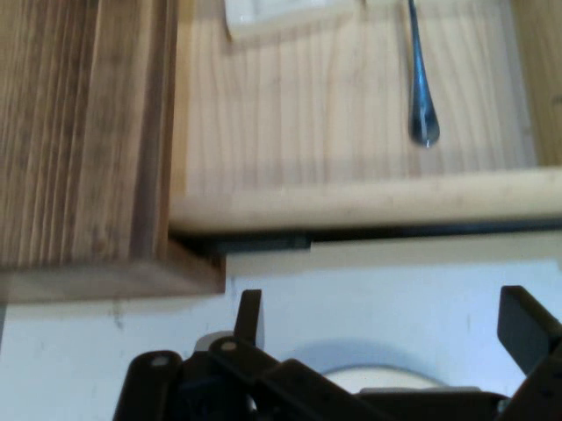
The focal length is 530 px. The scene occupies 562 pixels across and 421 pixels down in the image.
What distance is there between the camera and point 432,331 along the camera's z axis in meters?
0.379

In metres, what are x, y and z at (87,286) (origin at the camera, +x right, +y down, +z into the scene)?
(-0.133, 0.053, 0.368)

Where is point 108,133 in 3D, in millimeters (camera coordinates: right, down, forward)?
(-103, -46, 318)

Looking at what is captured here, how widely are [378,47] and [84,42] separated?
222 mm

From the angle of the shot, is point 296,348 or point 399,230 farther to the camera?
point 296,348

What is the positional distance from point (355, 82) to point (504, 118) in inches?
4.51

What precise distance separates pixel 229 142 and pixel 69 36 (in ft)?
0.453

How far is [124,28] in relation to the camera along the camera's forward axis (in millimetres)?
340

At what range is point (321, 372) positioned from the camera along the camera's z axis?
1.266 feet

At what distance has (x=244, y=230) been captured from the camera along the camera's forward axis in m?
0.333

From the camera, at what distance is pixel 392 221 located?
0.320 metres

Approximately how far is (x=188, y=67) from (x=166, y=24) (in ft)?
0.392

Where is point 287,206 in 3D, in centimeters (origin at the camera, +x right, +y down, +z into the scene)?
(0.4, -0.2, 30.7)

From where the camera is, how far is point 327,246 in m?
0.413

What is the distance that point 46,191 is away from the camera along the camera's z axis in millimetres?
314

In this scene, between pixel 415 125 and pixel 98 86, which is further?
pixel 415 125

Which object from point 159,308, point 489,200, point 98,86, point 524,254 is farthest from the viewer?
point 159,308

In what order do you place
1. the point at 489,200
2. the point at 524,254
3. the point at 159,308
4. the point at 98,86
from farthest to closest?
the point at 159,308 → the point at 524,254 → the point at 98,86 → the point at 489,200

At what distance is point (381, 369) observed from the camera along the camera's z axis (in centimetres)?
35.1

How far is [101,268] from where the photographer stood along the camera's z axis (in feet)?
1.008

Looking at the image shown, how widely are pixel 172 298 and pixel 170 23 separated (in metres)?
0.208

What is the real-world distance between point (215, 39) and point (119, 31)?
132 mm

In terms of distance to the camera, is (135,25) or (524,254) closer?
(135,25)
